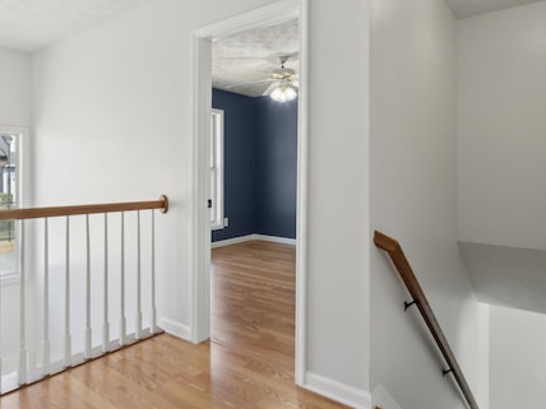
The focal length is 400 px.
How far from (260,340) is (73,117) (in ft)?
8.65

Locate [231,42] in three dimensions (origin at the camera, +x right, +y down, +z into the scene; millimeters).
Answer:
(-422, -1624, 3911)

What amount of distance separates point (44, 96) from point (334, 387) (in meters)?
3.83

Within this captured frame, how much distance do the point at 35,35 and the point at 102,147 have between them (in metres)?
1.36

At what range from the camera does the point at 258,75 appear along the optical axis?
5.24m

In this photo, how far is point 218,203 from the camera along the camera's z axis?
621cm

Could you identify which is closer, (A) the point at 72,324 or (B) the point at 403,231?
(B) the point at 403,231

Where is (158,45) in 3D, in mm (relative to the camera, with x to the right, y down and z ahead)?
(-858, -1195, 2869)

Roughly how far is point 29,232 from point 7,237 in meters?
0.26

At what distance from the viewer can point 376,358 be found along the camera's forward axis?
7.09 ft

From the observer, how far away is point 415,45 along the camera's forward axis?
2.66 meters

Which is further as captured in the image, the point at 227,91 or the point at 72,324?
the point at 227,91

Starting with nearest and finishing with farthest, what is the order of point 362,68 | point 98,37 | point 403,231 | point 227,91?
point 362,68
point 403,231
point 98,37
point 227,91

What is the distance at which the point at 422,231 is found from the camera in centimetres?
291

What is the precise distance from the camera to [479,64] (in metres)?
3.64

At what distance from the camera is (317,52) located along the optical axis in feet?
7.02

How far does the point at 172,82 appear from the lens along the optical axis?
110 inches

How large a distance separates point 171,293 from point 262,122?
4382 millimetres

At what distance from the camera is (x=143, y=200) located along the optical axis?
3087mm

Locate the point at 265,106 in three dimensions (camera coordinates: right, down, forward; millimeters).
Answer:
(-136, -1654, 6665)

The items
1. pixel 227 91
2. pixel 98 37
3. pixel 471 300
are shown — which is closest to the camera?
pixel 98 37

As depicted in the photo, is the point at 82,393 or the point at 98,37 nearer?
the point at 82,393

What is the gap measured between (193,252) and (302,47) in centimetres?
150
